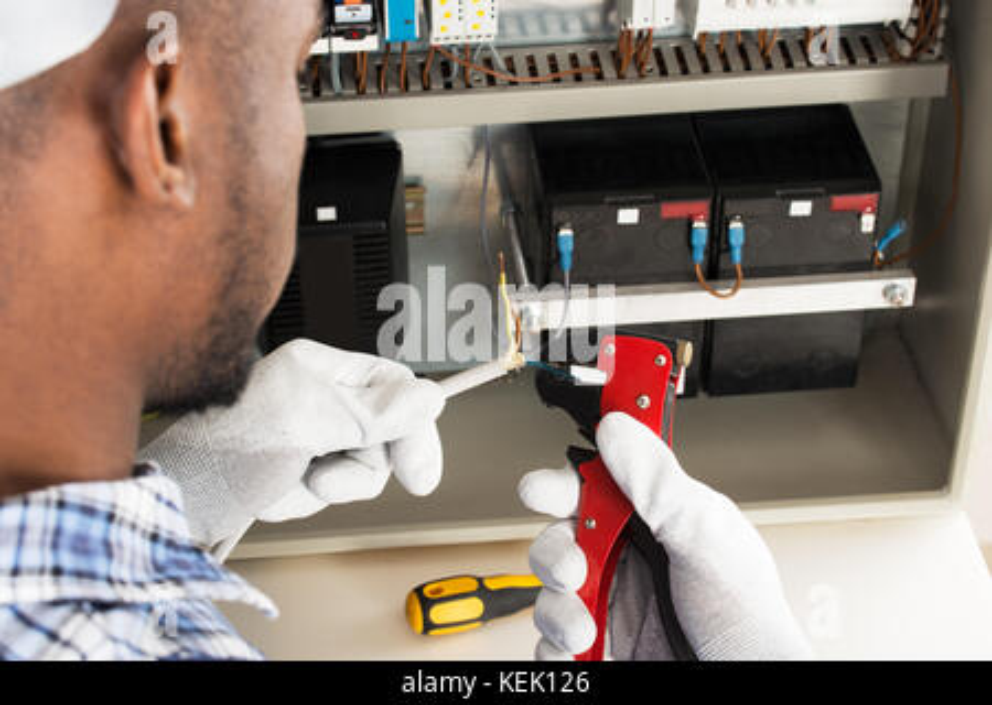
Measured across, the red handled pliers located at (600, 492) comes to 2in.
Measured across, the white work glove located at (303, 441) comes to 4in.
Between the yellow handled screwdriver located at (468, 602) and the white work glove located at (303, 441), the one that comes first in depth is the white work glove.
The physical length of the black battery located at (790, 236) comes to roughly 7in.
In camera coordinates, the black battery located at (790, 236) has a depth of 48in.
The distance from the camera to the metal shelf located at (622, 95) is 45in.
